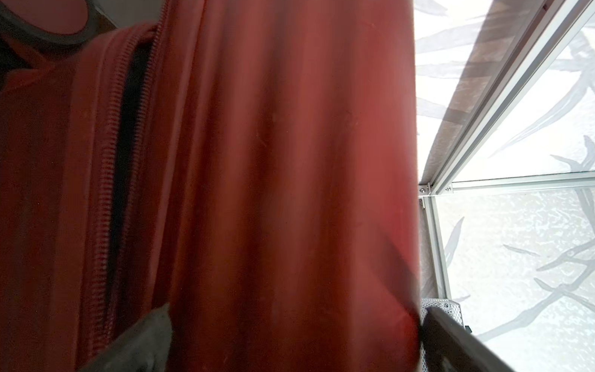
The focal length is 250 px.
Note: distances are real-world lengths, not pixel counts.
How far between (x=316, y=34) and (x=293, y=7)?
15mm

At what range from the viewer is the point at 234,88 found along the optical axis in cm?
9.7

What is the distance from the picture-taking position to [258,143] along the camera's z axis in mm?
93

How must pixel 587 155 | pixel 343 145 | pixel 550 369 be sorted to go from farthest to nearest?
pixel 550 369, pixel 587 155, pixel 343 145

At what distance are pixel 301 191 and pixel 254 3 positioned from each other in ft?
0.246

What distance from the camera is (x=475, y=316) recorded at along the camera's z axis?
0.647m

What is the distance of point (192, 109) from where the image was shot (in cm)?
9.8

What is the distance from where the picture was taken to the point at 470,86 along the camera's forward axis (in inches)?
13.95

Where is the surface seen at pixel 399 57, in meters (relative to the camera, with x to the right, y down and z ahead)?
(0.038, -0.045, 0.093)

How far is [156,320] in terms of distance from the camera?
88 millimetres

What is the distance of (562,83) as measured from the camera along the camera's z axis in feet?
1.136

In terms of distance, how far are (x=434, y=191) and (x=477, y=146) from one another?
273 millimetres

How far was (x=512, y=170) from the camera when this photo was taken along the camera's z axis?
633mm

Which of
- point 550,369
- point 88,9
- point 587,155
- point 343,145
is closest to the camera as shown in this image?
point 343,145

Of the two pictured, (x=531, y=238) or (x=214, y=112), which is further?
(x=531, y=238)

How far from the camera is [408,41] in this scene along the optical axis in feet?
0.315

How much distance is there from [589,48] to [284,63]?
41.0 cm

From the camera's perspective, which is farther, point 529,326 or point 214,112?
point 529,326

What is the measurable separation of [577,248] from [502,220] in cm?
15.6

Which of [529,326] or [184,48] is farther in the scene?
[529,326]

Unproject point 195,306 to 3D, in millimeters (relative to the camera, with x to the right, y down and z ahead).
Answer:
(-35, 39, 88)

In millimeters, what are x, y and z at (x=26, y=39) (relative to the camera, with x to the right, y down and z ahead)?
(-180, -91, 162)

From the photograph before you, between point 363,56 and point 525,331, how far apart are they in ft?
2.696
